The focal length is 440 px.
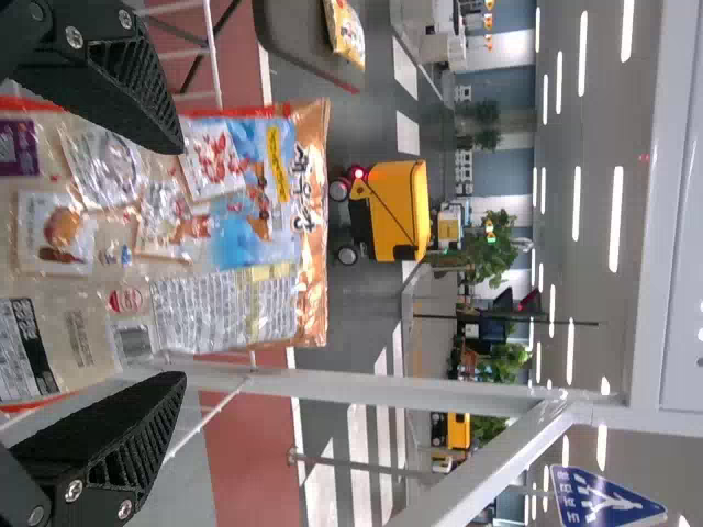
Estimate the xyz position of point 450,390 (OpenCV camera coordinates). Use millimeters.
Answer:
(59, 82, 272)

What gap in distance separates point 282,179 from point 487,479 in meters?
0.19

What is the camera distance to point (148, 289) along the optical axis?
0.758 feet

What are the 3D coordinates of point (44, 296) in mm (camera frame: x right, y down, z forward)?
(-153, 18, 211)

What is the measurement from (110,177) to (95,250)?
3.8cm

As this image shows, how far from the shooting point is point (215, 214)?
0.24 meters

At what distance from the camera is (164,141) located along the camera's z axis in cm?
14.4

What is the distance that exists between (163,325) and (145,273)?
0.03 metres

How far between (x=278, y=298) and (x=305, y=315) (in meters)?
0.03

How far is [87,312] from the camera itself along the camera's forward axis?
0.723 feet

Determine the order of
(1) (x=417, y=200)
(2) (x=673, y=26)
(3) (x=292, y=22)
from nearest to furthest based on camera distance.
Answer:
(2) (x=673, y=26), (3) (x=292, y=22), (1) (x=417, y=200)

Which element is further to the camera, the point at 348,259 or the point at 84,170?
the point at 348,259

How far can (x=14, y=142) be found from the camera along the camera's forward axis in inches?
7.64

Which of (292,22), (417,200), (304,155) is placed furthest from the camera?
(417,200)

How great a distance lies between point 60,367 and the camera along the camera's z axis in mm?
221

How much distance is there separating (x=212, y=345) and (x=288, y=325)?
0.165ft

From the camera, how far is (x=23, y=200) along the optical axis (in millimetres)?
199

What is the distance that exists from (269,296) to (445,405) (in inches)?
5.16

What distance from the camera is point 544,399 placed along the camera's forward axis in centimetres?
25.3

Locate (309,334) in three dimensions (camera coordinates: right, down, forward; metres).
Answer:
(-0.033, 0.051, 0.300)

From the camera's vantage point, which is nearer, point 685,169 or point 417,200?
point 685,169

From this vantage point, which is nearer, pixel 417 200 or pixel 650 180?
pixel 650 180

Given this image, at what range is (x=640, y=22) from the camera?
163.69 inches
